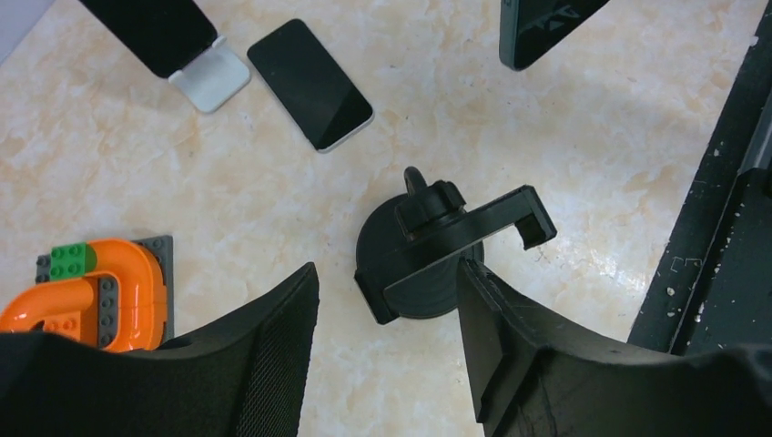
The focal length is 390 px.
- the phone located at x=312, y=86 physical width: 7.0 centimeters
- est. distance the white stand located at x=213, y=77 to the phone located at x=312, y=86: 10.7 centimeters
- camera-to-white stand located at x=213, y=77 distance: 40.7 centimeters
